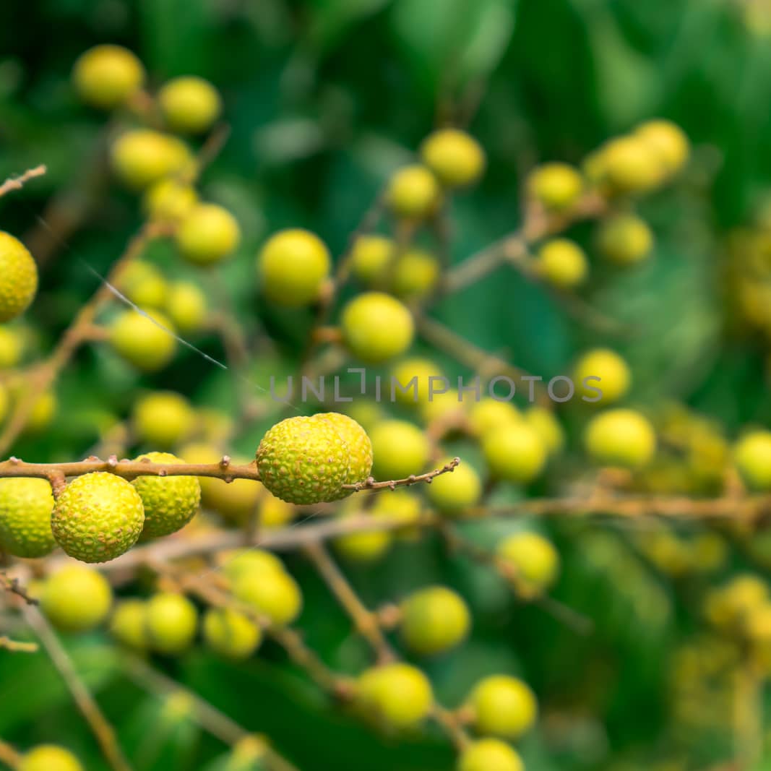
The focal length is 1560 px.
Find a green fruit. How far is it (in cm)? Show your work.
Pixel: (303, 460)
Opposite edges: (259, 445), (350, 476)
Span in pixels = sqrt((350 - 259)^2 + (476 - 445)^2) = 96 px
True span: about 1.6 cm
Depth = focal length * true span / span in pixels = 1560 * 1.6 / 96 = 26.0 cm
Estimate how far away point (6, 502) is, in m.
0.309
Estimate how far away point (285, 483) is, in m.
0.265
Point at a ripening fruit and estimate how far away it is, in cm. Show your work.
Pixel: (97, 517)
Opposite edges: (57, 541), (136, 493)
Span in pixels = sqrt((136 - 57)^2 + (541 - 493)^2) = 92 px
True span: about 1.6 cm
Depth = focal length * true span / span in pixels = 1560 * 1.6 / 92 = 27.1 cm
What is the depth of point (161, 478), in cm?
28.0
